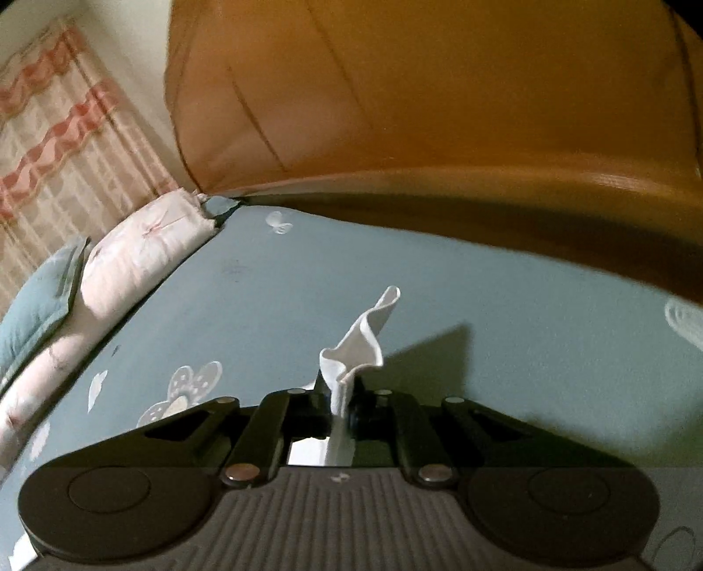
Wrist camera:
How much farther from the viewer is point [188, 215] than point [406, 350] in mm? 583
Distance of point [415, 129] from the lens in mm? 231
Need depth of point [471, 254] from the camera. Answer in mm. 236
